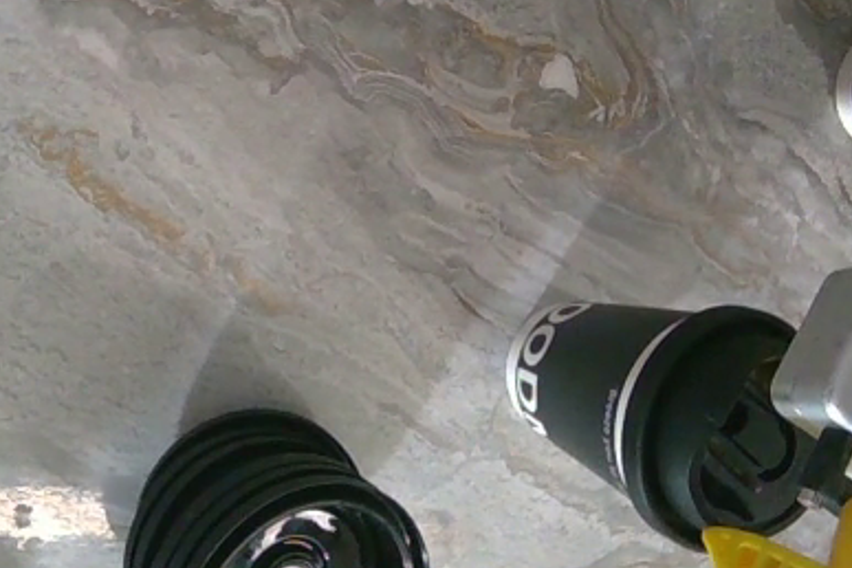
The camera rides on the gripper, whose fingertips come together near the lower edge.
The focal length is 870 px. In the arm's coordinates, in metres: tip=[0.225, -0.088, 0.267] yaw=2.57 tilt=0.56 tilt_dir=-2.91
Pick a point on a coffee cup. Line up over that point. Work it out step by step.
Coffee cup: pixel (613, 392)
Spot straight below the gripper: (126, 290)
Error right in the picture ≈ 0.158 m
Error up in the picture ≈ -0.035 m
Picture right, in the arm's axes = (cos(yaw), sin(yaw)) = (cos(2.57), sin(2.57)) = (-0.841, 0.541)
Picture up, in the arm's axes = (-sin(yaw), cos(yaw)) = (-0.541, -0.841)
Move = error right · picture right + error up · picture up = 0.158 · (-0.841, 0.541) + (-0.035) · (-0.541, -0.841) = (-0.114, 0.115) m
New position = tip + move = (0.225, -0.088) + (-0.114, 0.115) = (0.111, 0.027) m
Length of the move = √((-0.114)² + 0.115²) = 0.162 m
Lined up before moving (within 0.02 m)? 0.162 ≥ 0.02, so no
